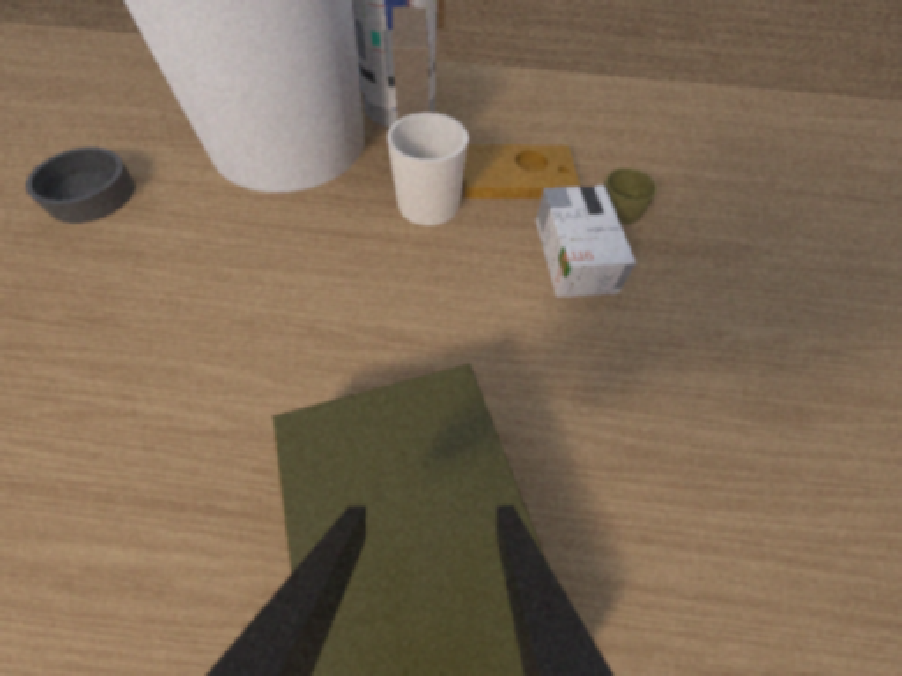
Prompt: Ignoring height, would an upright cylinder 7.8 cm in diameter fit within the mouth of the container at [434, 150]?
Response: No

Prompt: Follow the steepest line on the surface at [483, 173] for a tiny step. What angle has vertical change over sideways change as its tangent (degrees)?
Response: 0 deg

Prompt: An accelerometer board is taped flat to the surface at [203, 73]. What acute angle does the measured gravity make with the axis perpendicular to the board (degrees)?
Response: 88 deg

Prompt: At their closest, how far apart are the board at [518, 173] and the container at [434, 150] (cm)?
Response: 0.4 cm

